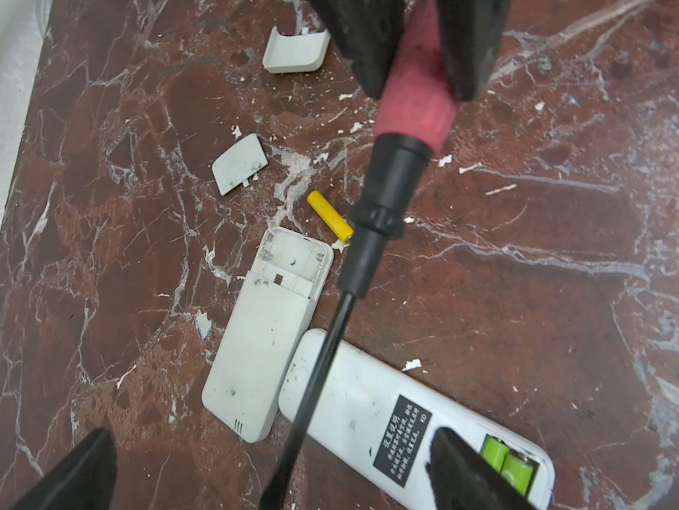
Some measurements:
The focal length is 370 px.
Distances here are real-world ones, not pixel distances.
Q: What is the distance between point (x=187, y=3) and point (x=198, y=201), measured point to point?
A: 23.8 cm.
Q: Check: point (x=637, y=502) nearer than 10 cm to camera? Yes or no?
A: No.
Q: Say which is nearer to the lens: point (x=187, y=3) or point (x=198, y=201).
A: Point (x=198, y=201).
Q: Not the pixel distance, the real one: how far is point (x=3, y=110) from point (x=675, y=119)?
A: 74.1 cm.
